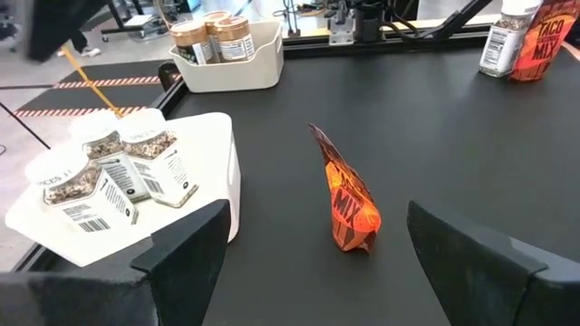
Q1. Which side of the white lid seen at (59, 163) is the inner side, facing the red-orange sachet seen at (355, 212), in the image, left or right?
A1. Right.

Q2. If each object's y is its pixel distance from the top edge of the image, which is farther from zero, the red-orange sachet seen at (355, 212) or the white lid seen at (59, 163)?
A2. The red-orange sachet.

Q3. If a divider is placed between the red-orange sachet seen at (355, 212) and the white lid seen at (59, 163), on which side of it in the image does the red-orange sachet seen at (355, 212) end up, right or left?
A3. Right.

